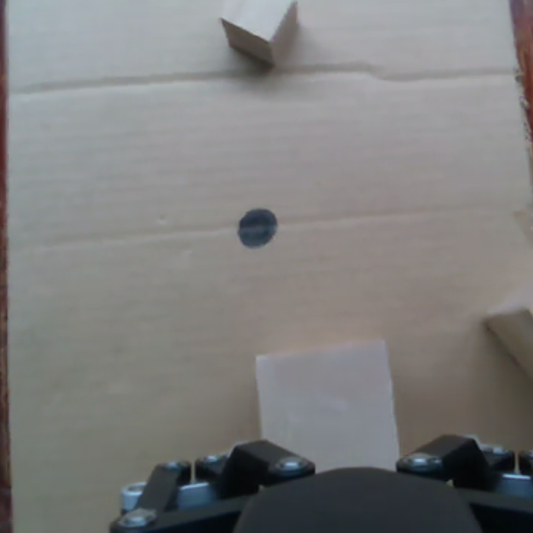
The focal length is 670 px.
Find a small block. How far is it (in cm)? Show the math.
Position in the image: (262, 42)
Endpoints: (225, 32), (295, 32)
Apparent size = 295 - 225 = 70 px
Actual size ≈ 3.9 cm
Depth = focal length · actual size / apparent size = 670 · 3.9 / 70 = 37.3 cm
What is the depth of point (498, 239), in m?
0.371
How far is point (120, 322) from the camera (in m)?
0.359
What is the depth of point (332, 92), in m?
0.377
